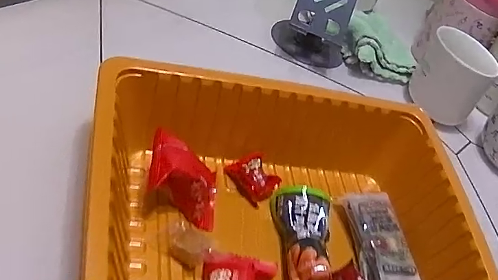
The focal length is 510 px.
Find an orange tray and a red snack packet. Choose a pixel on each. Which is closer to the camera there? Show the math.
Orange tray: at (330, 142), depth ≈ 41.0 cm
Red snack packet: at (177, 169), depth ≈ 33.4 cm
Comparison: 33.4 < 41.0
Answer: red snack packet
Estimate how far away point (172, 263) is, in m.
0.34
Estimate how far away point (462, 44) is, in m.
0.51
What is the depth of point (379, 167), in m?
0.42
